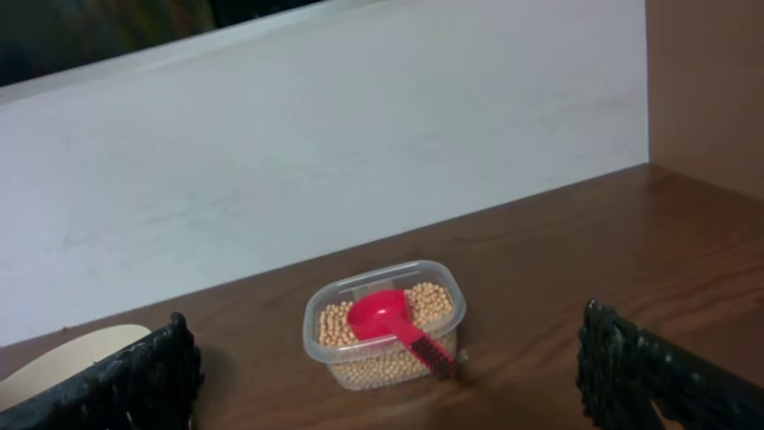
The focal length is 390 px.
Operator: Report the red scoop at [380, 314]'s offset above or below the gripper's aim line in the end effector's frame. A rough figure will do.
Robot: It's 19 cm down in the gripper's frame.
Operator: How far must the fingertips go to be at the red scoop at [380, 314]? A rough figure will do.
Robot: About 30 cm from the red scoop at [380, 314].
